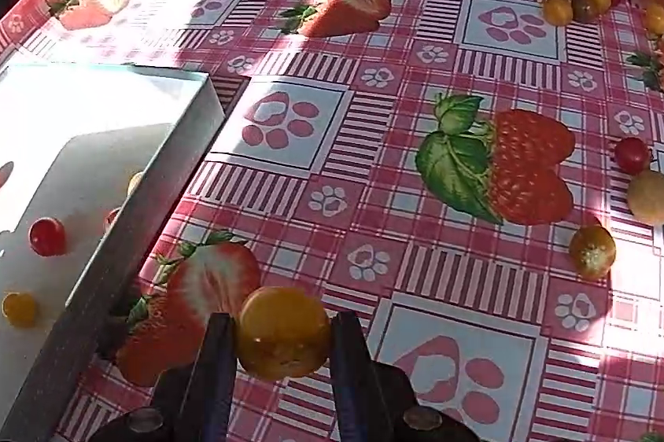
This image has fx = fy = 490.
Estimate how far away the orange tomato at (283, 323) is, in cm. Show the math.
True span ≈ 2.3 cm
Opposite edges: (283, 287), (283, 378)
Apparent span = 378 - 287 = 91 px
Distance = focal length * true span / apparent span = 490 * 2.3 / 91 = 12.4 cm
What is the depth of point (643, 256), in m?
0.179
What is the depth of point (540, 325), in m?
0.179
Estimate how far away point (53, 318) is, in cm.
23.4
